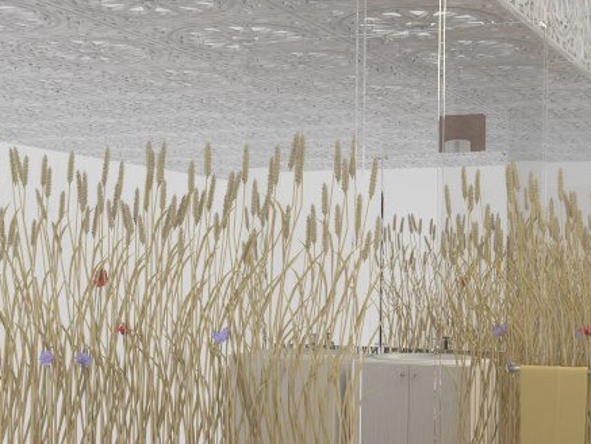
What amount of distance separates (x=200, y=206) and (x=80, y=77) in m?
0.74

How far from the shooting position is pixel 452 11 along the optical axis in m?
5.36

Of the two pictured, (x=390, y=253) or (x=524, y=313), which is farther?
(x=390, y=253)

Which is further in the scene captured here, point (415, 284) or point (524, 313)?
point (415, 284)

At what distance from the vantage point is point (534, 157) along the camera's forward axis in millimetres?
5169

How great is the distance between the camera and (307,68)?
4259mm

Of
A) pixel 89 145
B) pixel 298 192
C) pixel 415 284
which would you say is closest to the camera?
pixel 298 192

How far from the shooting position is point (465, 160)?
530 cm

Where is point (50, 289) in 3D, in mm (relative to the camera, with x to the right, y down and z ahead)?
(-956, 262, 4669)

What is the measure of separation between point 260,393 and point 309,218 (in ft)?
2.13

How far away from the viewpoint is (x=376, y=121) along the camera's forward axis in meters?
6.82

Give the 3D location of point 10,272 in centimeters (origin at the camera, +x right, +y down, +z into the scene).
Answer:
(-113, 20, 475)

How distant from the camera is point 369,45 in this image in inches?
270

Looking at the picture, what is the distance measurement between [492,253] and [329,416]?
4.61ft

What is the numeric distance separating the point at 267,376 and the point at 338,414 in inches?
11.9

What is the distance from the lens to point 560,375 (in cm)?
499

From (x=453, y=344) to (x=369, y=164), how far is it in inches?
69.8

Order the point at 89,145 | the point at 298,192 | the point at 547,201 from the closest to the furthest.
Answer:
1. the point at 298,192
2. the point at 89,145
3. the point at 547,201

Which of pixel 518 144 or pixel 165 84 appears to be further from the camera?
pixel 518 144

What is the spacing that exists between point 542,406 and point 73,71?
2.36 meters

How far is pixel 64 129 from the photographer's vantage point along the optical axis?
184 inches

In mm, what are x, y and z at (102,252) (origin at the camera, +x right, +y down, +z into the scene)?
(-740, 117, 4580)

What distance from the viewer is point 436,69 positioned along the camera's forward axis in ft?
21.9
